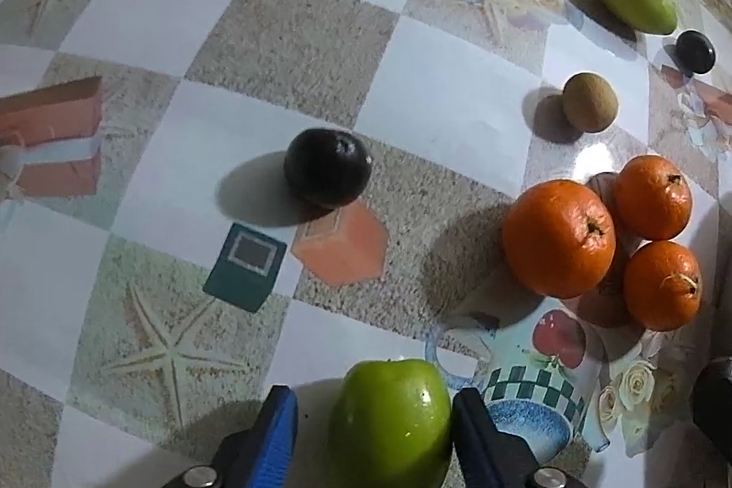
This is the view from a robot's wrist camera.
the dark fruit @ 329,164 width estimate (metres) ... 0.026
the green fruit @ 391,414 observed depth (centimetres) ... 10.6
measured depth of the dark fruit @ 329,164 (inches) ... 4.8
